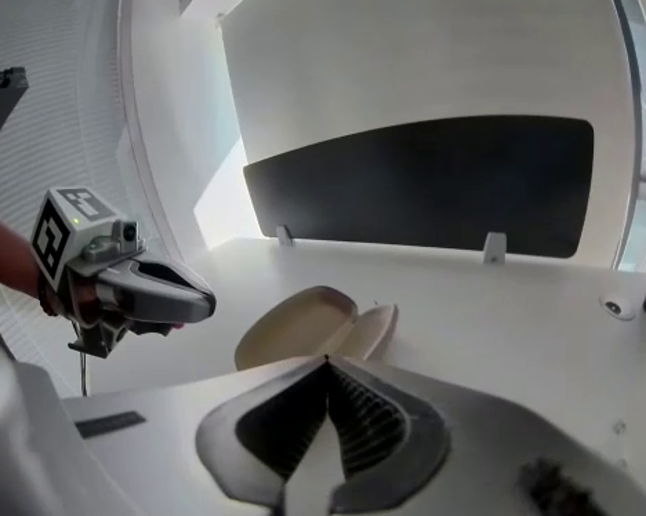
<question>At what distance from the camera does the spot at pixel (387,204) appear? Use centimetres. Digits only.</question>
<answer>39.5</answer>
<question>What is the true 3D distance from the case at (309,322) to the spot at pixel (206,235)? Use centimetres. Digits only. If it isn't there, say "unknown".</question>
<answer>67.8</answer>
